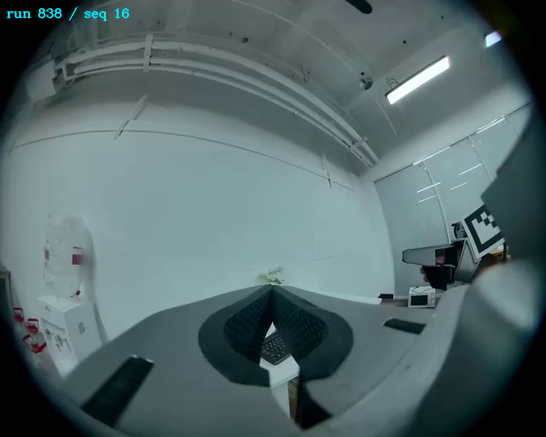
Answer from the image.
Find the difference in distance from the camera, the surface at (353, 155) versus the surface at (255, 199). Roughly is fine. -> Close to 1.6 m.
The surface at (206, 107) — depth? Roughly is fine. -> The surface at (206, 107) sits about 1.1 m away.
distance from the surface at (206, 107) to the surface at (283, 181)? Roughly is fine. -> Around 1.3 m, point to point.
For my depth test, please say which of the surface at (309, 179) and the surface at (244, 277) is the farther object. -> The more distant is the surface at (309, 179).
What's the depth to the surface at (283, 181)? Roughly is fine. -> The camera is 1.4 m from the surface at (283, 181).
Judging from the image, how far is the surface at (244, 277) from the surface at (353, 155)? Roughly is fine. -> Roughly 3.4 m in a straight line.
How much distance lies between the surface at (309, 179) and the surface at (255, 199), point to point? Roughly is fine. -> It's about 0.8 m.
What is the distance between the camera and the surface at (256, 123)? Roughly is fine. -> 1.4 m, roughly.
